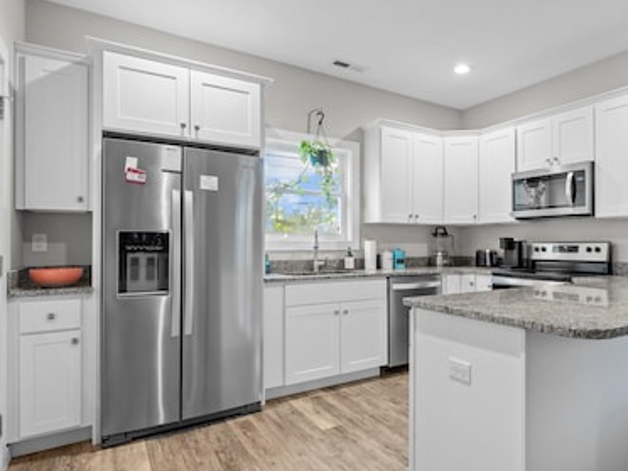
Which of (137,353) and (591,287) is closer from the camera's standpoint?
(591,287)

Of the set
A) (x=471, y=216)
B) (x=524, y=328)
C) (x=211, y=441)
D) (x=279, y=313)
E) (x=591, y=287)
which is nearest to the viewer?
(x=524, y=328)

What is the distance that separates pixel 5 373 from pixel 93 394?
42cm

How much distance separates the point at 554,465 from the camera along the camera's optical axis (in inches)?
52.4

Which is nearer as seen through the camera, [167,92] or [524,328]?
[524,328]

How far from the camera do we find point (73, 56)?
294 centimetres

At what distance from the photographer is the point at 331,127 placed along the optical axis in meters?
4.21

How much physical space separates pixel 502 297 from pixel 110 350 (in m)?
2.24

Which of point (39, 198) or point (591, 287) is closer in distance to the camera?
point (591, 287)

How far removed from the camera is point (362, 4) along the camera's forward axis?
2915 millimetres

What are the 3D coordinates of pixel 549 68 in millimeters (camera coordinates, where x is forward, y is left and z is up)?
(3592, -2165, 1538)

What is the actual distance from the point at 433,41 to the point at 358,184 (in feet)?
4.97

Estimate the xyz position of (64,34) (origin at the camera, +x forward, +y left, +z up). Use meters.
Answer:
(3.32, 1.61, 1.36)

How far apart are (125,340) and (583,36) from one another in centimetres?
381

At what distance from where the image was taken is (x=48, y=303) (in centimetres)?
274

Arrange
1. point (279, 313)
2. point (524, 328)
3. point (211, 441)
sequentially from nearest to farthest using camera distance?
point (524, 328) < point (211, 441) < point (279, 313)

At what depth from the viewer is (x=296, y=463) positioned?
2341 millimetres

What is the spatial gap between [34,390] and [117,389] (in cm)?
38

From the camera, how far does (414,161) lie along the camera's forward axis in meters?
4.25

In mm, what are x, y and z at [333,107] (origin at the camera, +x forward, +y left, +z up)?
(4210, -233, 1242)

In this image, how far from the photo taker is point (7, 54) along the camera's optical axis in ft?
8.83

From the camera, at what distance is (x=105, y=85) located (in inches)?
112

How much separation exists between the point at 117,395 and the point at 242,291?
902 millimetres
